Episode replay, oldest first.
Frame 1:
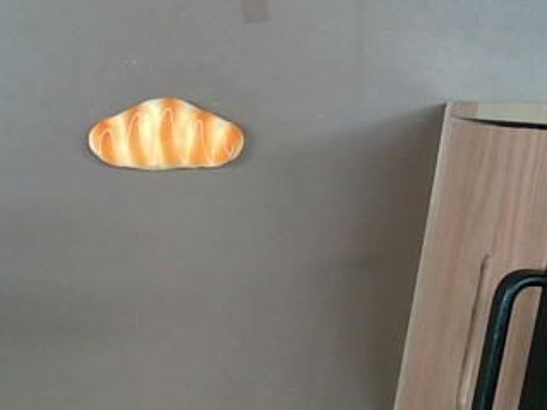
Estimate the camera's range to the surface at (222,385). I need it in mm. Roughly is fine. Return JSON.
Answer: {"estimate_mm": 643}
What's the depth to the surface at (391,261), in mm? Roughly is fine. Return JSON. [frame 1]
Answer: {"estimate_mm": 633}
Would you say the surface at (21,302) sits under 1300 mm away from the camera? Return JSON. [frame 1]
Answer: {"estimate": true}
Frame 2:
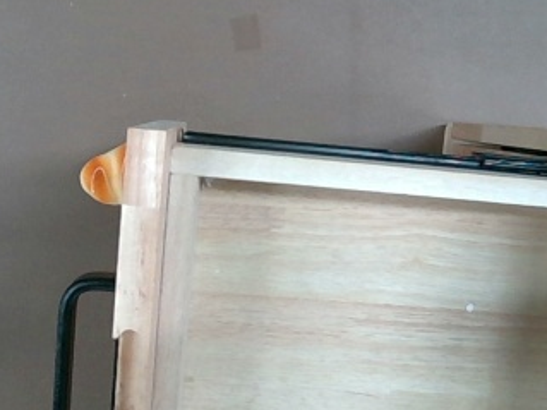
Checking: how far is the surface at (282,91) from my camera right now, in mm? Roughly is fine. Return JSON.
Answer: {"estimate_mm": 585}
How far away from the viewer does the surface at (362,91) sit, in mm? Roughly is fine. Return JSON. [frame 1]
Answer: {"estimate_mm": 609}
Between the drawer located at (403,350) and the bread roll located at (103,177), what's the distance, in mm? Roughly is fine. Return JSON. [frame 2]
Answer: {"estimate_mm": 286}
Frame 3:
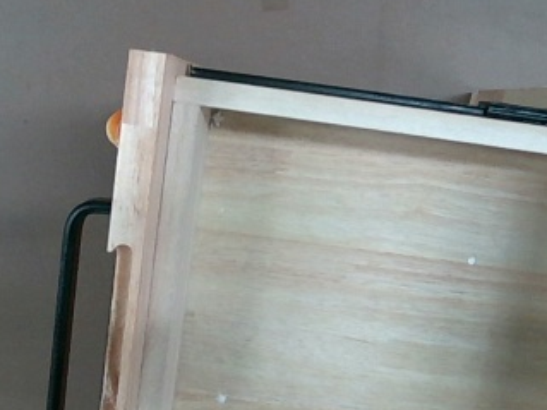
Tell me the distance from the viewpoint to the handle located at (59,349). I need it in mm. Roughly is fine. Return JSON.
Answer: {"estimate_mm": 358}
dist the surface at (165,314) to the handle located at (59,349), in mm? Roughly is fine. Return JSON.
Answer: {"estimate_mm": 62}
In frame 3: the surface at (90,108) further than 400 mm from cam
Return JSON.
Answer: {"estimate": true}
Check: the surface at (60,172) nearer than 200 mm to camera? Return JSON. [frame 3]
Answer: {"estimate": false}
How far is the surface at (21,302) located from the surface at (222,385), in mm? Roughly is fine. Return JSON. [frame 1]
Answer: {"estimate_mm": 207}
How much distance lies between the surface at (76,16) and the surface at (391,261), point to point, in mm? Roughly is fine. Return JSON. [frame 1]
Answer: {"estimate_mm": 367}
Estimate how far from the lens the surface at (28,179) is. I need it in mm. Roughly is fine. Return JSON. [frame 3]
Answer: {"estimate_mm": 604}
